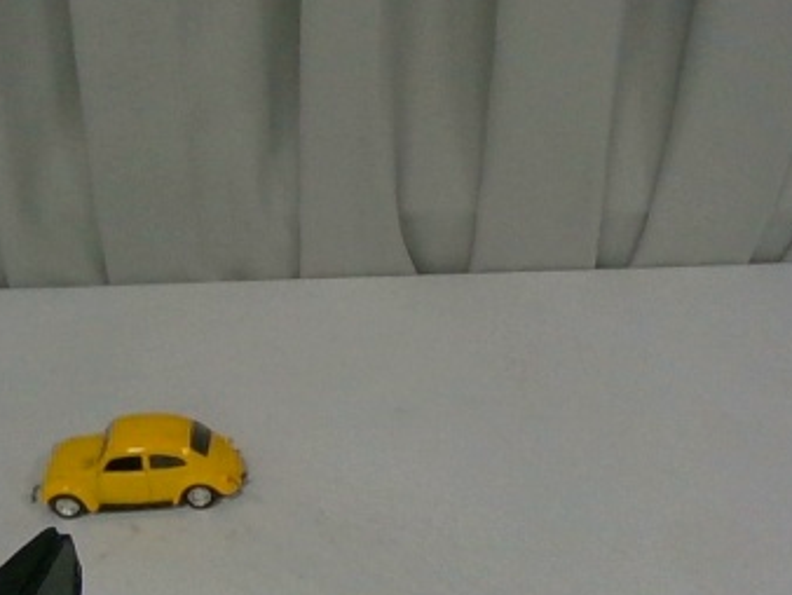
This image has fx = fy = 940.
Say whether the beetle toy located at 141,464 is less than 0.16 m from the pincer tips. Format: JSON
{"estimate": false}

